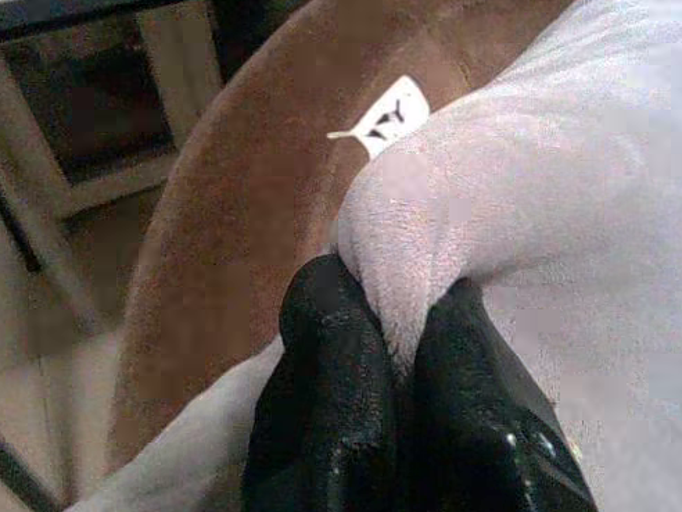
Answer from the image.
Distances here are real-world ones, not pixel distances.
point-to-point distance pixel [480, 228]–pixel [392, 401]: 3.2 cm
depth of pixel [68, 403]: 95.3 cm
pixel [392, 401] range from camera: 6.7 cm
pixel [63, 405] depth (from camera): 94.9 cm
